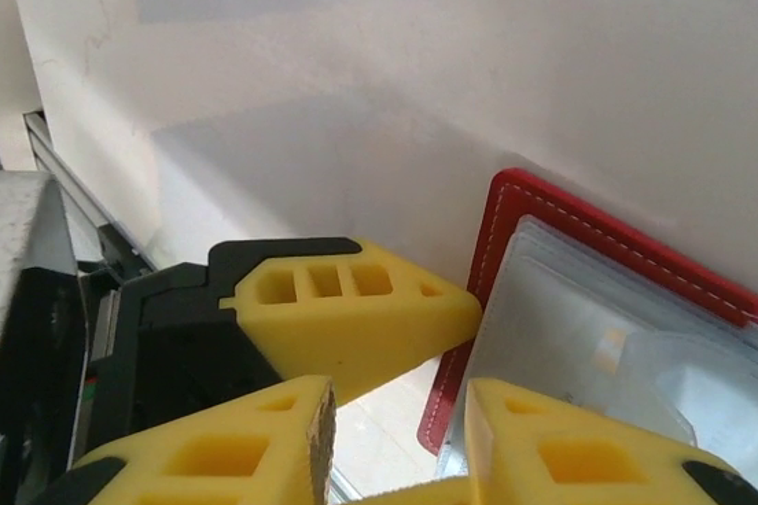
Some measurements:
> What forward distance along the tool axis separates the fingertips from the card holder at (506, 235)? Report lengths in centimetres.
4.7 centimetres.
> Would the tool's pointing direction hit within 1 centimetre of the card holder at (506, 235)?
Nope
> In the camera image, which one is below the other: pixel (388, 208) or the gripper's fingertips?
The gripper's fingertips.
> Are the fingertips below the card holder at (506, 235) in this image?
Yep.
